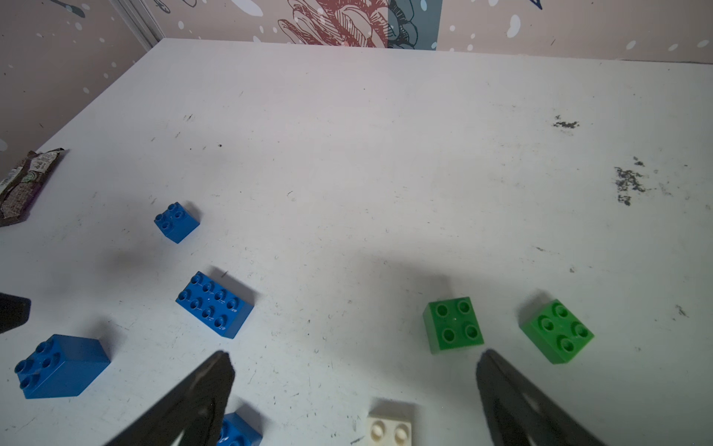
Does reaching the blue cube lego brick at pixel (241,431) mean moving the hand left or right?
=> left
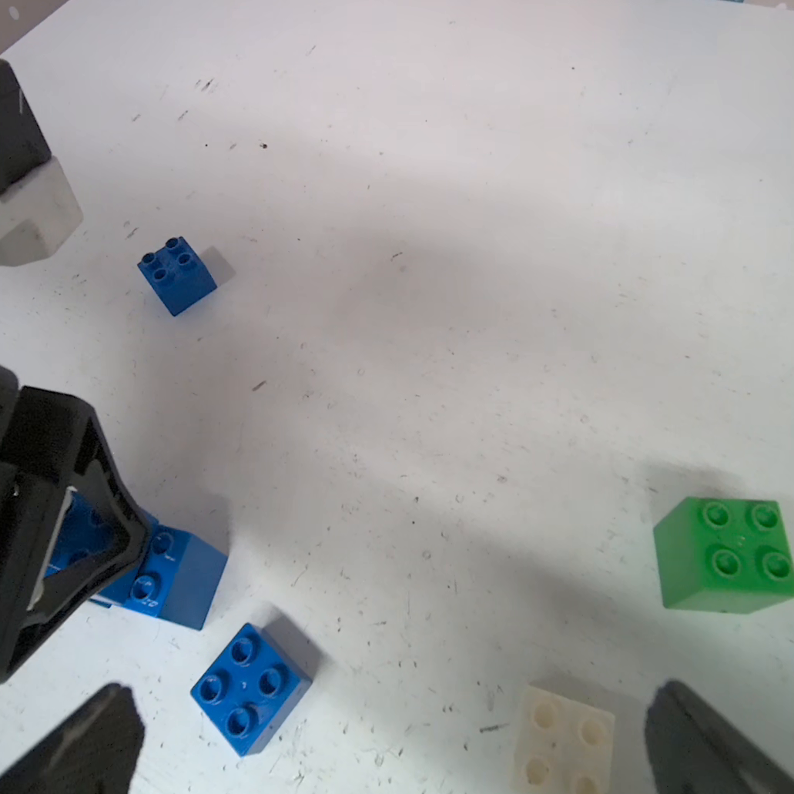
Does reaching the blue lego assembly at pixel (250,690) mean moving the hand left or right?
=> left
